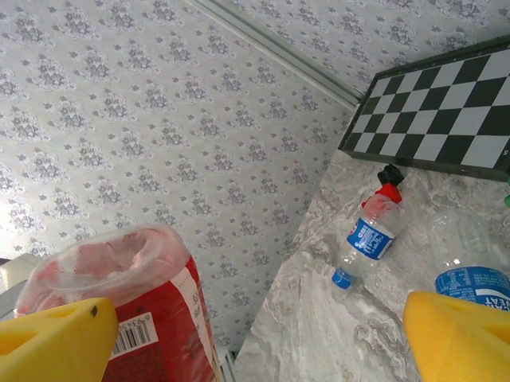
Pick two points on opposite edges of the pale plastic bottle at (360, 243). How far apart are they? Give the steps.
True span ≈ 13.9 cm
Opposite edges: (335, 267), (401, 208)
Span in the image = √((401 − 335)² + (267 − 208)²) = 89 px
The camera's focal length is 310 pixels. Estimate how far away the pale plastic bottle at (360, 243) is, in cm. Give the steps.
Distance from the camera = focal length × true span / span in the image = 310 × 13.9 / 89 = 48.4 cm
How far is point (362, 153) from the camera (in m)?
0.580
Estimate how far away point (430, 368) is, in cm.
8.1
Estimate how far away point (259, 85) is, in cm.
73.8
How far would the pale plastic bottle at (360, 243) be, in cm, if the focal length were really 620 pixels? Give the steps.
Distance from the camera = focal length × true span / span in the image = 620 × 13.9 / 89 = 96.8 cm
